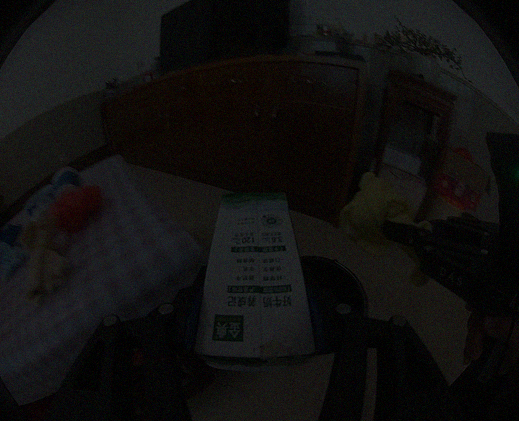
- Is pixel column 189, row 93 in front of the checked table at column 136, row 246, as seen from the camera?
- no
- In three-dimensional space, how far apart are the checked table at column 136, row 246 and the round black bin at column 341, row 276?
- Approximately 43.1 cm.
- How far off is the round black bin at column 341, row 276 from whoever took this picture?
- It's roughly 43.3 cm from the lens.
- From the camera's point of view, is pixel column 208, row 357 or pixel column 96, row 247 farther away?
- It's pixel column 96, row 247.
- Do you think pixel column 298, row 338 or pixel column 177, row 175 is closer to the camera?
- Pixel column 298, row 338 is in front.
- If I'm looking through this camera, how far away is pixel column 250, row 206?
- Depth: 14.7 cm.
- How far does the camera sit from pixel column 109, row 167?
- 40.8 cm, roughly.
